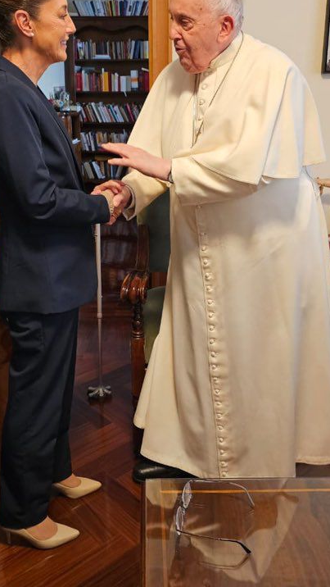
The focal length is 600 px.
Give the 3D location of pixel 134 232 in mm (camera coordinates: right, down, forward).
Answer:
(-310, -625, 6113)

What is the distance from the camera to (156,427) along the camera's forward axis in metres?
2.18

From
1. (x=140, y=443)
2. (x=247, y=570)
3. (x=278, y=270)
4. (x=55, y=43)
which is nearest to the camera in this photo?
(x=247, y=570)

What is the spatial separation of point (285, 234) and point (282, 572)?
981 millimetres

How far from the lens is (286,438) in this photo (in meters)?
2.06

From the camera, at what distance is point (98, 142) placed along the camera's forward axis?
7828 mm

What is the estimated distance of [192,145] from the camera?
1959 millimetres

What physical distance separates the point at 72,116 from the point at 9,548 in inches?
236

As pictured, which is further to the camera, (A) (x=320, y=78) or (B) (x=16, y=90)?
(A) (x=320, y=78)

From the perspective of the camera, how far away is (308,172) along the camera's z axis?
2055 millimetres

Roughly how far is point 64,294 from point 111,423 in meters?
1.13

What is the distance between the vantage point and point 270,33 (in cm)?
311

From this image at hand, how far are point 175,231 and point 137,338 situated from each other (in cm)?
43

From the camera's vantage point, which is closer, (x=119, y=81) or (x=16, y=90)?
(x=16, y=90)

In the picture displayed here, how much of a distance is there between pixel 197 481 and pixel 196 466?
59 cm

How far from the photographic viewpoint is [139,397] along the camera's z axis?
228 cm

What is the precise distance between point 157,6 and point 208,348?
1.98 m

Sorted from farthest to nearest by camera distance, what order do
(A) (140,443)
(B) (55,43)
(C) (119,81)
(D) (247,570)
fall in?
1. (C) (119,81)
2. (A) (140,443)
3. (B) (55,43)
4. (D) (247,570)

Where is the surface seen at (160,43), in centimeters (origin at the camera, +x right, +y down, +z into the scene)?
(-2, -133, 313)

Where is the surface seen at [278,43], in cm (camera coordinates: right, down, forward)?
(60, -132, 313)

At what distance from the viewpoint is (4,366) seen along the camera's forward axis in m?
3.18

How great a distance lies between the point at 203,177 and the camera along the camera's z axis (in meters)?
1.75
